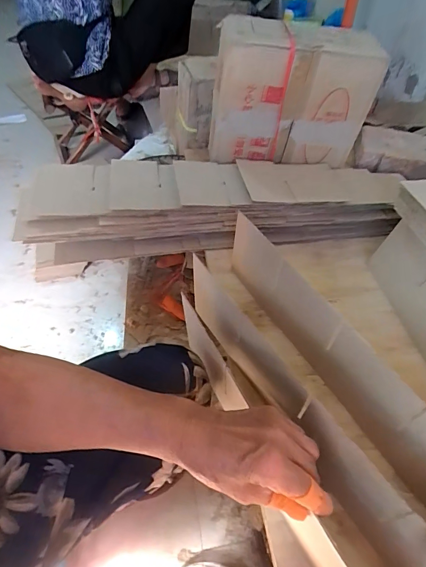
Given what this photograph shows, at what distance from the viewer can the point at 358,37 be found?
1.939 feet

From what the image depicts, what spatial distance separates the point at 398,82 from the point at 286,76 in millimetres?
680

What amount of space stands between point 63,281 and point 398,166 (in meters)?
0.933

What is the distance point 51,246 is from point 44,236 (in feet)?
1.782

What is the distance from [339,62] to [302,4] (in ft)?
3.374

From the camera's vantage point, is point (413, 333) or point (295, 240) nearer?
point (413, 333)

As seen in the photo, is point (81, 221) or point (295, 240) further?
point (295, 240)

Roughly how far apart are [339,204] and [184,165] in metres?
0.297

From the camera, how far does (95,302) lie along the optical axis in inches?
40.00

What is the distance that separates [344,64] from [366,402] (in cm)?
53.8

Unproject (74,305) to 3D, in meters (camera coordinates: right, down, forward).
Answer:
(-0.385, 0.060, 1.003)

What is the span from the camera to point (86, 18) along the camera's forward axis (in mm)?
1043

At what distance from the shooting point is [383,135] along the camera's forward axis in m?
0.855

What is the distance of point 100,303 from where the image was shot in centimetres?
101.8

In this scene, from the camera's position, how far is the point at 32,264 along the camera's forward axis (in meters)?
1.088

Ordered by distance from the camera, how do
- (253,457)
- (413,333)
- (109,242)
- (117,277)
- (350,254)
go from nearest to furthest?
(253,457), (413,333), (109,242), (350,254), (117,277)

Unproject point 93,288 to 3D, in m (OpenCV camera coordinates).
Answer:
(-0.350, 0.014, 1.052)

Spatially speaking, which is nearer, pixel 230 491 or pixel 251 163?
pixel 230 491

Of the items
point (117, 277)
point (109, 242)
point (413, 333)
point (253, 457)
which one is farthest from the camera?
point (117, 277)

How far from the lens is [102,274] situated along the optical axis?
1.071 meters

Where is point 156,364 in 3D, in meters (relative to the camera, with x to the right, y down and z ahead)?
(-0.062, 0.087, 0.391)

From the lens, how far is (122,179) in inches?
26.67

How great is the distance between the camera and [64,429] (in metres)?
0.302
